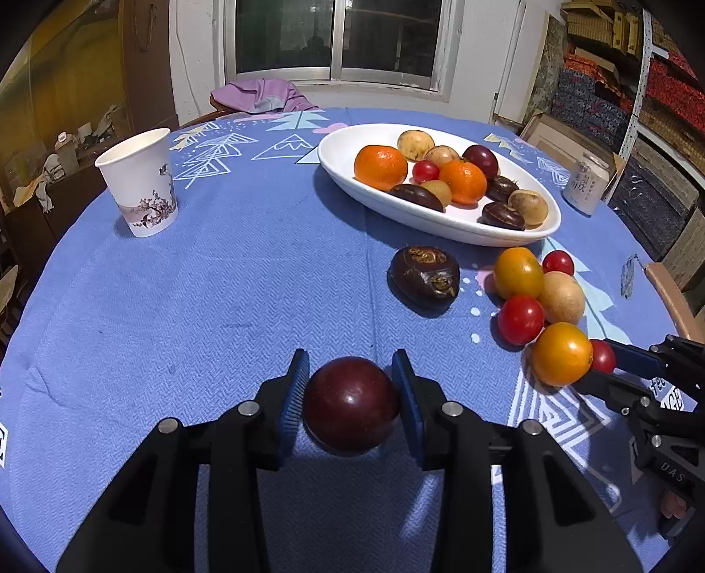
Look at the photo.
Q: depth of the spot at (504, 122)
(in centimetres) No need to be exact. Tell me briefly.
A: Seen from the camera, the spot at (504, 122) lies at a depth of 119 centimetres.
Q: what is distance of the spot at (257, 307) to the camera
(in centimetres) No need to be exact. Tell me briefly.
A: The spot at (257, 307) sits 15 centimetres from the camera.
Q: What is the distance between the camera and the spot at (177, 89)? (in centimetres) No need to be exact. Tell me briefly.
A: The depth of the spot at (177, 89) is 85 centimetres.
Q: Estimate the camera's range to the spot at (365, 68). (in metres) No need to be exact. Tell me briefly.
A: Along the camera's viewing axis, the spot at (365, 68) is 1.08 metres out.
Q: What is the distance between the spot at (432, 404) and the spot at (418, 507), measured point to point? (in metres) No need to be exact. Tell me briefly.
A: Going straight from the spot at (432, 404) to the spot at (418, 507) covers 0.06 metres.
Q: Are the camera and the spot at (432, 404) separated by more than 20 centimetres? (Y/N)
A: N
